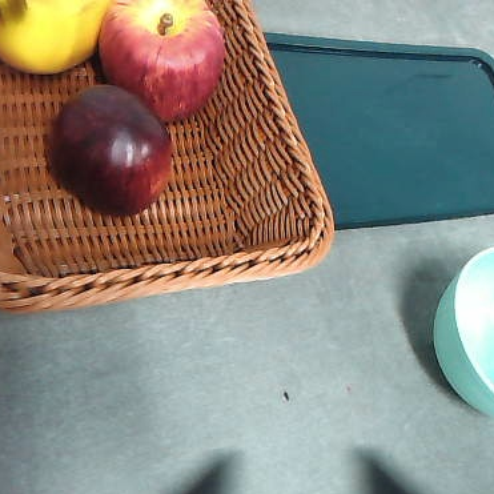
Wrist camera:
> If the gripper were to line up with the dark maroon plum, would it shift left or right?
left
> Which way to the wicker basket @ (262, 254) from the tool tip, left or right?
left
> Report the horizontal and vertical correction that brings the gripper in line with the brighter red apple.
left by 7.2 cm / up by 9.0 cm
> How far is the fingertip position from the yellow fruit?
approximately 28.1 cm
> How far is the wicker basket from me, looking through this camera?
approximately 31.3 cm
